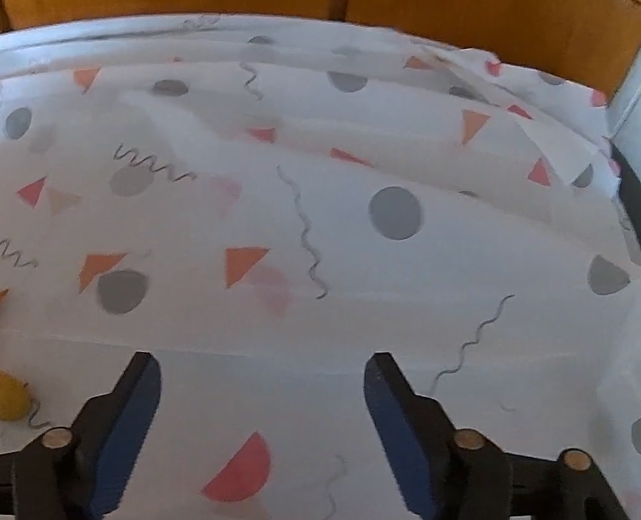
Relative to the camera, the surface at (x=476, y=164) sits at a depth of 29.3 cm.
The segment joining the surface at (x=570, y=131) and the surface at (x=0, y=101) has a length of 51.9 cm.
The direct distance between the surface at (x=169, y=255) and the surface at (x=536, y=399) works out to 23.6 cm.
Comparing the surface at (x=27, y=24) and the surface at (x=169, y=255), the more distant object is the surface at (x=27, y=24).
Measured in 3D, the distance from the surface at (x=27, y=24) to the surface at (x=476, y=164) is 49.6 cm.
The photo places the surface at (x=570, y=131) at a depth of 30.5 cm.
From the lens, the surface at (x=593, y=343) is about 20.9 cm away.
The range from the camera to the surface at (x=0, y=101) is 25.1 cm.
